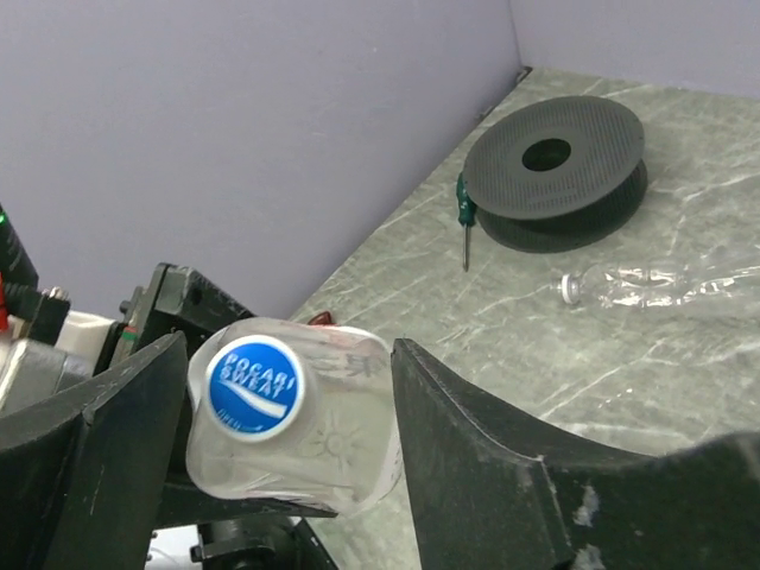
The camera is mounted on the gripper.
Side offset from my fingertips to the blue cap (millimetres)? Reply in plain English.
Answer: 8 millimetres left, roughly.
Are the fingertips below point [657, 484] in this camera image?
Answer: No.
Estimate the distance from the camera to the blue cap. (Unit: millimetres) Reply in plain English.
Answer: Its depth is about 138 millimetres.
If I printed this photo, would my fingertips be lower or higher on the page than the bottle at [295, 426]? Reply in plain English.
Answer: In the photo, the fingertips appear higher than the bottle at [295, 426].
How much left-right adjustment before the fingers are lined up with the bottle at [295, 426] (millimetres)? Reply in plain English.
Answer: Estimate: 3 millimetres right.
